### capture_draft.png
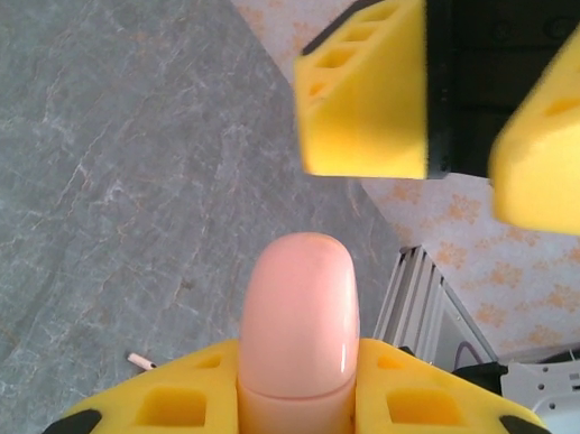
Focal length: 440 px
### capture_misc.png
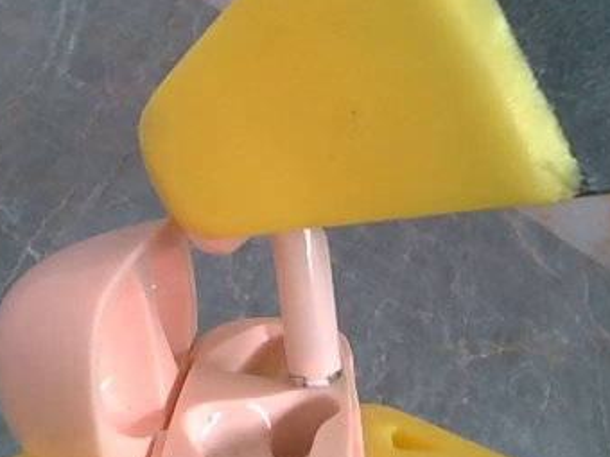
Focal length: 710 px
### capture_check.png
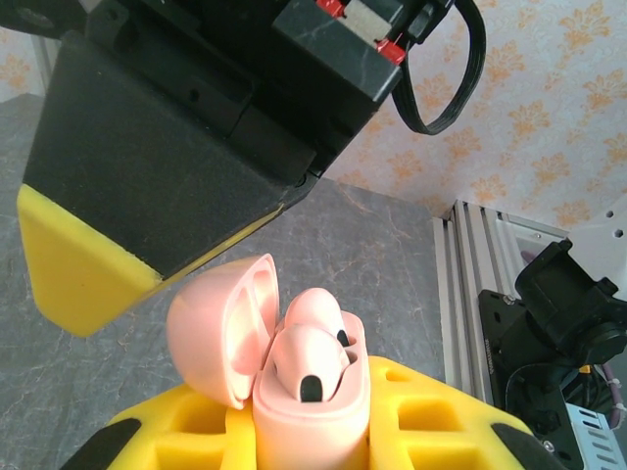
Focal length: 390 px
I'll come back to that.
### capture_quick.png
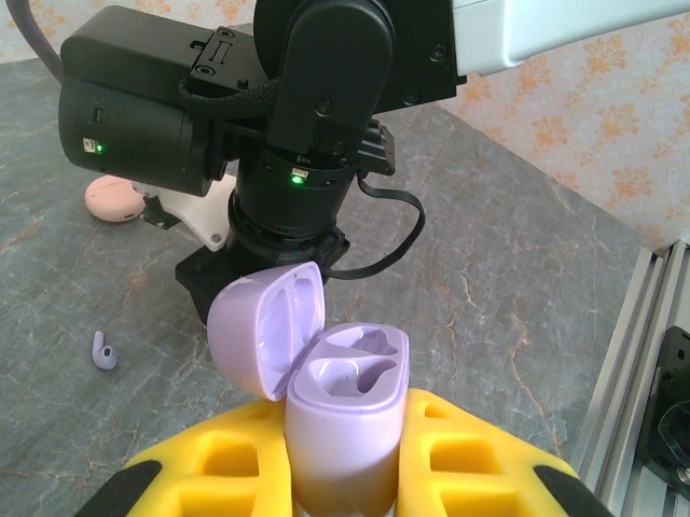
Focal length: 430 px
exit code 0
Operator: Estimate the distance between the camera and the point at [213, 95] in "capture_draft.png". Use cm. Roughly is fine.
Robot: Around 50cm.
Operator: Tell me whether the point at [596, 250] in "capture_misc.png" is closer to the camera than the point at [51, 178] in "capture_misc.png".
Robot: No.
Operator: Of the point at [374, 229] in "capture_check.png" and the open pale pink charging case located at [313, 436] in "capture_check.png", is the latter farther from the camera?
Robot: No.
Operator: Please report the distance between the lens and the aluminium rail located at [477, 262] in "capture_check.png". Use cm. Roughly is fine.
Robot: Around 54cm.
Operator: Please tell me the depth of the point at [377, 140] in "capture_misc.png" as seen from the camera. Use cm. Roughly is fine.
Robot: Around 6cm.
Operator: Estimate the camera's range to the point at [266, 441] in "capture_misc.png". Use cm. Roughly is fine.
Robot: Around 8cm.
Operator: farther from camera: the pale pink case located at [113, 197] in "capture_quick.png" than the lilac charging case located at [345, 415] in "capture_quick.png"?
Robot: Yes.
